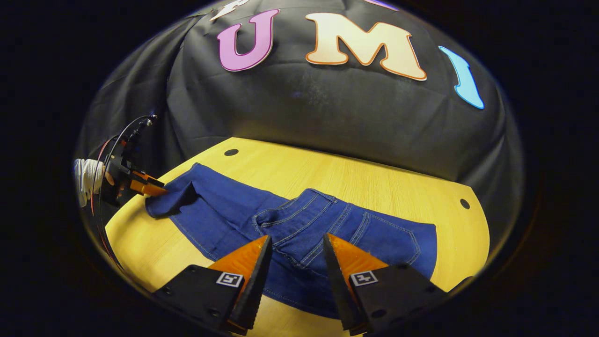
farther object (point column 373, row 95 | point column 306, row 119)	Point column 306, row 119
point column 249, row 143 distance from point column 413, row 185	62.9 centimeters
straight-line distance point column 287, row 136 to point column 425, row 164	51.7 centimeters
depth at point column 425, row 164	38.4 centimeters
